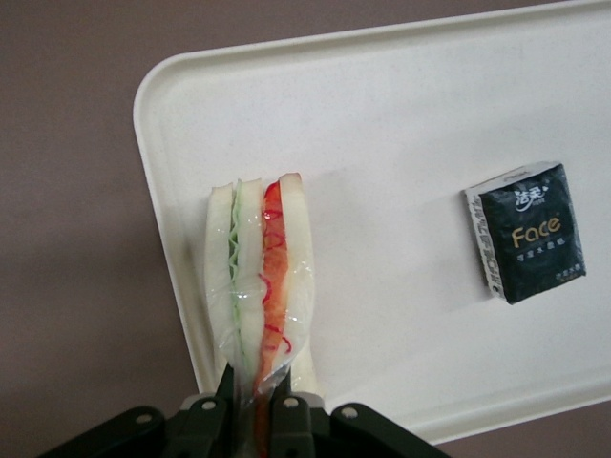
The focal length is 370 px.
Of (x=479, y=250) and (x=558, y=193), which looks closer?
(x=558, y=193)

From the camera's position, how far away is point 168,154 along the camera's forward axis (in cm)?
20.9

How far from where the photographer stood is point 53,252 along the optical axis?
213 mm

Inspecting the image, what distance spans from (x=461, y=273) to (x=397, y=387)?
0.089 m

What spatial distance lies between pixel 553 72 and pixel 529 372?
20.5 cm

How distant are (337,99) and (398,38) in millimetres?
51

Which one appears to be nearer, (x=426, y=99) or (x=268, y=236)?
(x=268, y=236)

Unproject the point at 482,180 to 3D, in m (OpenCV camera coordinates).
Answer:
(0.113, -0.034, 0.239)

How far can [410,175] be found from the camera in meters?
0.232

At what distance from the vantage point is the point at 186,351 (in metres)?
0.232

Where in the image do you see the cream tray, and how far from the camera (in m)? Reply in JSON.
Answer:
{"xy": [401, 125], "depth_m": 0.227}

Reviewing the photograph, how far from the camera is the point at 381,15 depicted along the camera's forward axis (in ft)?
0.708

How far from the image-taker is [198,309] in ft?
0.736

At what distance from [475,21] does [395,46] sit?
0.166ft

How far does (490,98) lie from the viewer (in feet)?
0.758

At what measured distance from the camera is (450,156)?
233 mm

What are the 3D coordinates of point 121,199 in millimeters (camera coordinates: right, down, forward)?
(-108, -20, 213)

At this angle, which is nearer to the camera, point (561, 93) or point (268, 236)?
point (268, 236)
